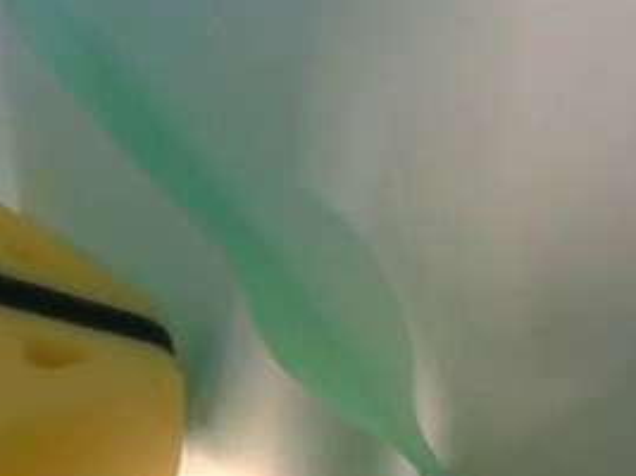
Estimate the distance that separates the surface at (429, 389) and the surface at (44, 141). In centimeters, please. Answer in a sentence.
Taking depth into account, the surface at (429, 389) and the surface at (44, 141) are 5.6 cm apart.
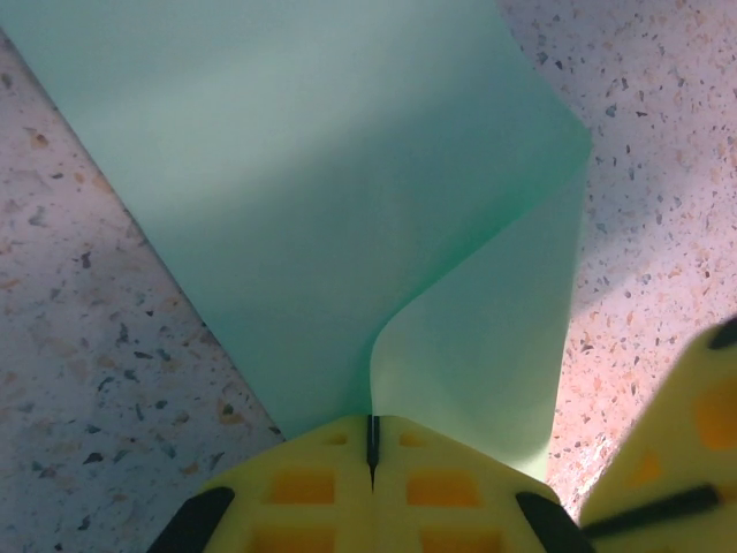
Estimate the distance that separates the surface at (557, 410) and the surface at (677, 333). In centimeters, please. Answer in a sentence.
Taking depth into account, the surface at (557, 410) and the surface at (677, 333) are 5.0 cm apart.
